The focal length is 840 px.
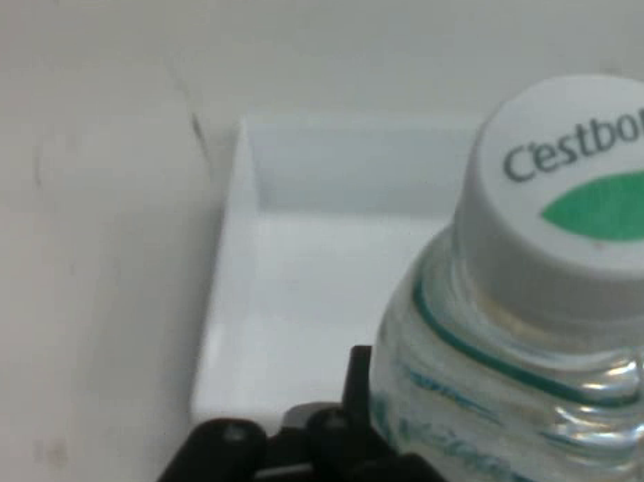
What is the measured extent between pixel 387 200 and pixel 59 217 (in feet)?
0.753

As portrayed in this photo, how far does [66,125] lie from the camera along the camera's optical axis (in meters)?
0.632

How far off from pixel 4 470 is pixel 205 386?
0.506 ft

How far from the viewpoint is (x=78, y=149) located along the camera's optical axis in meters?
0.621

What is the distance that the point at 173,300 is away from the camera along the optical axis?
22.00 inches

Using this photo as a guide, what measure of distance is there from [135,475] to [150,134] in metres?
0.248

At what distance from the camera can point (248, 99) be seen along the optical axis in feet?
2.065

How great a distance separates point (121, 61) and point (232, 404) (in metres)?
0.300

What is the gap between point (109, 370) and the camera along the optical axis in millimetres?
540

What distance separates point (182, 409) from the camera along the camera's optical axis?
524 mm

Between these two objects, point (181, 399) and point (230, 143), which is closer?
point (181, 399)

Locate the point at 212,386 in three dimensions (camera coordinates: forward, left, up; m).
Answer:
(0.456, 0.059, -0.079)

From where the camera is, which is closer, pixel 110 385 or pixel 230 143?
pixel 110 385

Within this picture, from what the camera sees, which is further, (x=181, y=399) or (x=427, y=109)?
(x=427, y=109)

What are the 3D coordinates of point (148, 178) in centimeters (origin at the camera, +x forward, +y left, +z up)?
(60.5, 12.4, 4.5)

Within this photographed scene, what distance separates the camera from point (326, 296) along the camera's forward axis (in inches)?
21.68

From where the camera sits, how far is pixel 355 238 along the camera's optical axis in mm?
570

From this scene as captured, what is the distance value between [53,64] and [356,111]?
9.50 inches

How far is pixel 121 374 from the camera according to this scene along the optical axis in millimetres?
538

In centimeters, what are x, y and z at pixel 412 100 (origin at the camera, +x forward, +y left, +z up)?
(61.6, -6.7, 10.4)

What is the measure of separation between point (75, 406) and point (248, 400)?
4.24 inches
